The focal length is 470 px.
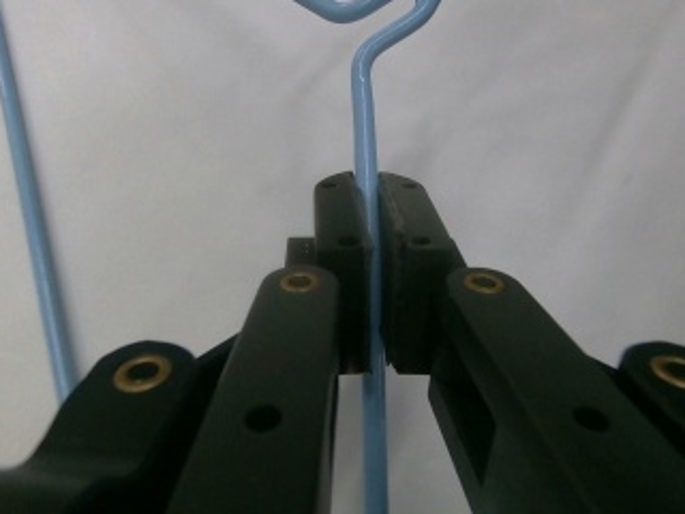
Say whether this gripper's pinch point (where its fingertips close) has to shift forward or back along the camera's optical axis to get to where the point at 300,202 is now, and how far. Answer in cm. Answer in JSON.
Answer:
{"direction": "forward", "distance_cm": 2.4}

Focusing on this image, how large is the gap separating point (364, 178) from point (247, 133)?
5.0 cm

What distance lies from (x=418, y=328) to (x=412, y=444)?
3.9cm

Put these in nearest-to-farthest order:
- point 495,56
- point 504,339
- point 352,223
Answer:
point 504,339
point 352,223
point 495,56

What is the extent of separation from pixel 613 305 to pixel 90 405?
122 mm

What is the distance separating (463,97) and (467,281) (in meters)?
0.086

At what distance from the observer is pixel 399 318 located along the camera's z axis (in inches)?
3.40

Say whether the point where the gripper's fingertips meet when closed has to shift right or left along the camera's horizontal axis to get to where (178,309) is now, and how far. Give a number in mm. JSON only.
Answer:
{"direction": "left", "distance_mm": 47}

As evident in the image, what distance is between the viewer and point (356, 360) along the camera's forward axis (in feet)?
0.298

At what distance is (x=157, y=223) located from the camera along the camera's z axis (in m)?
0.129

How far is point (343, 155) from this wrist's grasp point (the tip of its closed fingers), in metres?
0.039

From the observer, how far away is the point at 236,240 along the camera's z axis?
12.8 cm

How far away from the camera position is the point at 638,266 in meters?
0.126

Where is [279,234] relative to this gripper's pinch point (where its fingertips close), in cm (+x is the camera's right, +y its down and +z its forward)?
(-2.1, -0.2, 2.1)

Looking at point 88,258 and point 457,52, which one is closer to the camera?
point 88,258

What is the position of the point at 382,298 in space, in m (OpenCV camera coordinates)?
(0.008, 0.008, 0.094)

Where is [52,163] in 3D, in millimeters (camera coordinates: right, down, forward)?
(-86, -27, 135)

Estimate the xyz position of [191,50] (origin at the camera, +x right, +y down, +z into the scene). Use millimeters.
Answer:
(-49, -67, 149)

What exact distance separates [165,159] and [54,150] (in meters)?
0.034

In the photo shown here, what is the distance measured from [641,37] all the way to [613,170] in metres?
0.053

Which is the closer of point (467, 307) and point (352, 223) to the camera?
point (467, 307)

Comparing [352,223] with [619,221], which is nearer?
[352,223]

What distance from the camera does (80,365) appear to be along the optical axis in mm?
116

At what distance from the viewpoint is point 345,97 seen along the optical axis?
14.4 centimetres

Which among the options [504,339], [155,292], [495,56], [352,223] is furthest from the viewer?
[495,56]

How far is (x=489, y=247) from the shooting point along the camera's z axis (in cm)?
12.8

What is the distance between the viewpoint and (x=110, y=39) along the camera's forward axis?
15.1 cm
